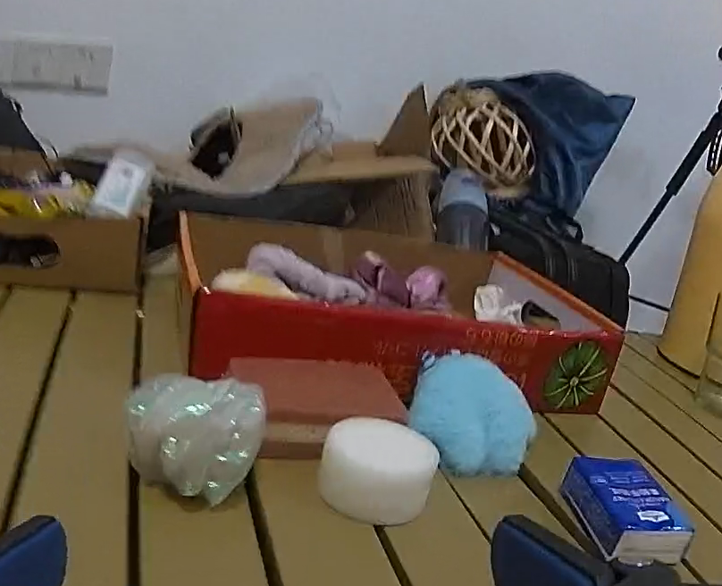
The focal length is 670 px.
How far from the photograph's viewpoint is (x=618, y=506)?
33.2 cm

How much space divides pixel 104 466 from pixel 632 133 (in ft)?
4.553

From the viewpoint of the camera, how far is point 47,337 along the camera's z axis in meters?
0.454

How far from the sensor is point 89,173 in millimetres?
764

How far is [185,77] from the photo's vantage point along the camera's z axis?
3.604ft

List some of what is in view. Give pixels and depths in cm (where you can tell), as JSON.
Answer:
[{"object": "reddish flat block", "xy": [311, 394], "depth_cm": 37.6}, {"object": "pale green mesh puff", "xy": [197, 437]}, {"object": "white round sponge", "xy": [378, 470], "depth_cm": 31.3}, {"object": "blue plush toy", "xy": [472, 414], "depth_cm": 40.6}, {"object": "red cardboard box", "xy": [405, 354], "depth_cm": 44.0}, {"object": "blue tissue pack", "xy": [625, 506], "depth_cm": 33.1}]

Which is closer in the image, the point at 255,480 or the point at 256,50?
the point at 255,480

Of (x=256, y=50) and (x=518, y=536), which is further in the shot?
(x=256, y=50)

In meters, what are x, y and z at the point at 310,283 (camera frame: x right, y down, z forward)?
(-0.042, -0.008, 0.556)

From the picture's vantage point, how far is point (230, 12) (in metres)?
1.086

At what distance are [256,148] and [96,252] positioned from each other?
0.337m

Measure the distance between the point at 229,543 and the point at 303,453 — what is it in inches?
3.43

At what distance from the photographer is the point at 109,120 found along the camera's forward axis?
1.079m

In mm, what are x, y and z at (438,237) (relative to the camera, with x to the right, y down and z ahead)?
(104, -75, 890)

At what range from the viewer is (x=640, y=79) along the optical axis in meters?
1.361

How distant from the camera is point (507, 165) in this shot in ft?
3.755

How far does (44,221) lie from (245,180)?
27.5 centimetres

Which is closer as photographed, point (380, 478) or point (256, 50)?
point (380, 478)
